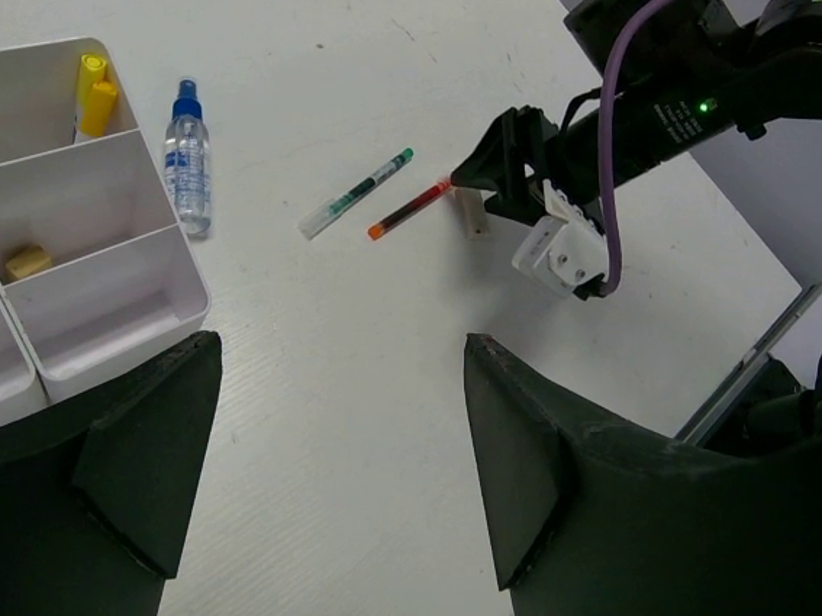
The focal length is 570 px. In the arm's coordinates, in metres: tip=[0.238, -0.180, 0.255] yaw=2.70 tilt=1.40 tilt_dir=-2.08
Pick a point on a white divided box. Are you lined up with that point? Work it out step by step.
White divided box: at (121, 296)
Where the gripper would land if it went straight down: (206, 486)
Gap right in the picture: about -0.070 m
Gap up in the picture: about 0.105 m
Picture right, in the arm's axes = (cos(yaw), sin(yaw)) = (cos(2.70), sin(2.70)) = (-0.904, 0.427)
Picture up, in the arm's axes = (-sin(yaw), cos(yaw)) = (-0.427, -0.904)
Move = gap right * picture right + gap up * picture up = -0.070 * (-0.904, 0.427) + 0.105 * (-0.427, -0.904) = (0.018, -0.125) m
Goal = tip + move = (0.238, -0.180) + (0.018, -0.125) = (0.256, -0.305) m
Length of the move = sqrt(0.018^2 + (-0.125)^2) = 0.126 m
Lined up (within 0.02 m)? 0.126 >= 0.02, so no
